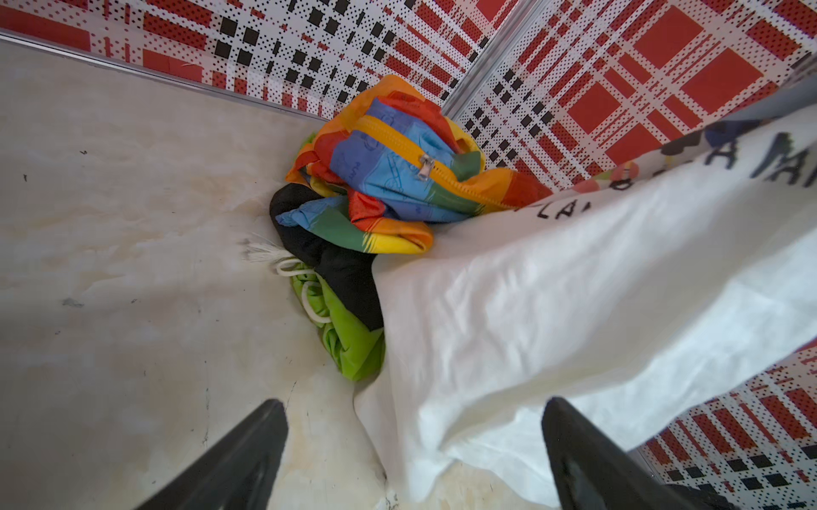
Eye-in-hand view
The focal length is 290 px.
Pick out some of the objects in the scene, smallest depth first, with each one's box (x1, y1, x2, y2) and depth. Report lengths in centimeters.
- green drawstring bag: [290, 271, 385, 381]; 29.3 cm
- black cloth: [270, 184, 383, 330]; 30.0 cm

